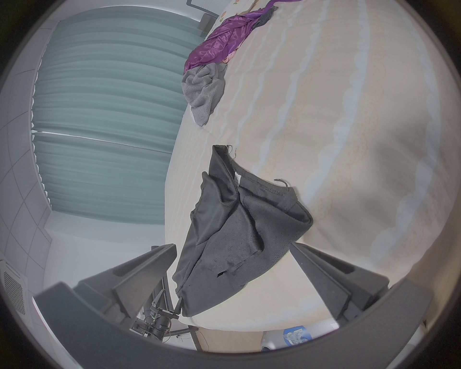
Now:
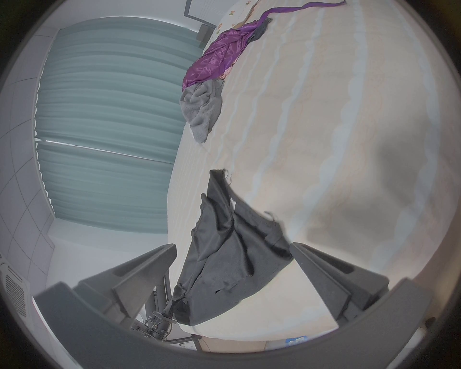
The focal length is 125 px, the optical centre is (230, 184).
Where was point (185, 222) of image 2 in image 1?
[184, 209]
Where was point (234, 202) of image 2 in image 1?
[239, 176]
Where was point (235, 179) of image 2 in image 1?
[240, 152]
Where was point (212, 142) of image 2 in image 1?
[214, 122]
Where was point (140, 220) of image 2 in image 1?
[138, 211]
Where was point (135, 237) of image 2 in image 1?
[133, 228]
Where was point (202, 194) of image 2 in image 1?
[203, 173]
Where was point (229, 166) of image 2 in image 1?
[233, 141]
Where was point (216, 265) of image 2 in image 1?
[219, 245]
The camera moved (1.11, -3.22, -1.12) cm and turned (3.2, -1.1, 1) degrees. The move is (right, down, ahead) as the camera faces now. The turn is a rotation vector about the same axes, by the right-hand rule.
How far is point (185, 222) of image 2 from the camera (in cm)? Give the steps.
Match in image 1: (184, 209)
Lens distortion: small
With the camera's turn undone = (184, 209) rotated by (-3.2, 1.1, -1) degrees = (187, 217)
Parallax in y = 217 − 222 = -5 px, too small to triangulate
Estimated depth ≈ 46.7 cm
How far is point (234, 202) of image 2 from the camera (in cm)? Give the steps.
Match in image 1: (239, 176)
Lens distortion: small
With the camera's turn undone = (239, 176) rotated by (-3.2, 1.1, -1) degrees = (241, 183)
Parallax in y = 183 − 202 = -19 px
Pixels from centre = 183 − 184 = -1 px
Depth = (focal length × move down − pixels from centre × move ahead) / parallax = (125 × (-3.22) − (-1) × (-1.12)) / (-19) = (-402.5 − 1.12) / (-19) = -403.62 / (-19) = 21.2 cm
